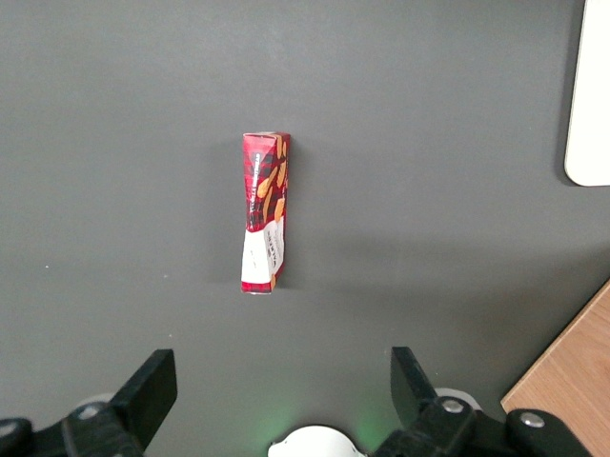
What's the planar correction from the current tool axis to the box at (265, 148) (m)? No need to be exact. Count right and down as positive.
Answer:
[-0.04, -0.11]
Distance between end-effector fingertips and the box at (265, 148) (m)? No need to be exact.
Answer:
0.33
